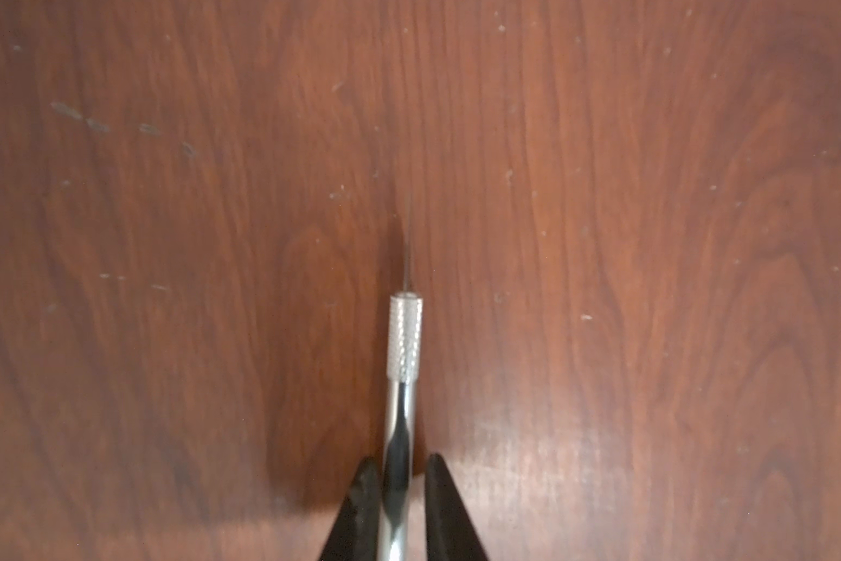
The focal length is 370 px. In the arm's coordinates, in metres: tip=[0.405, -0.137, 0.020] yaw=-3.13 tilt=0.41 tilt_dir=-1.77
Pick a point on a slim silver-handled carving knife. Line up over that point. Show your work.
Slim silver-handled carving knife: at (403, 375)
Where the gripper would land: (404, 467)
Gap right in the image ≈ -0.001 m
Gap up in the image ≈ 0.024 m
Image right, in the arm's axes = (cos(yaw), sin(yaw)) = (cos(-3.13), sin(-3.13)) = (-1.000, -0.012)
Image up, in the arm's axes = (-sin(yaw), cos(yaw)) = (0.012, -1.000)
Move = gap right * image right + gap up * image up = -0.001 * (-1.000, -0.012) + 0.024 * (0.012, -1.000) = (0.001, -0.024) m
Target = tip + move = (0.405, -0.137) + (0.001, -0.024) = (0.406, -0.161) m
Length of the move = sqrt(0.001^2 + (-0.024)^2) = 0.024 m
Lined up before the move (within 0.02 m)? 0.024 >= 0.02, so no
